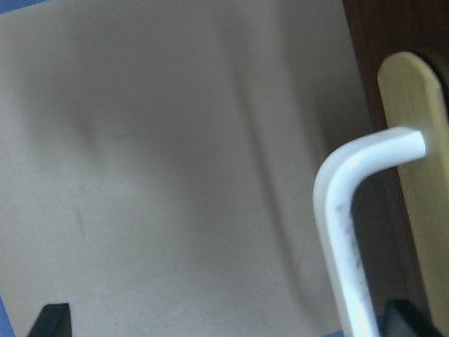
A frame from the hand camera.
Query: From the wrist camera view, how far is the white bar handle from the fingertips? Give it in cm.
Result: 6.8 cm
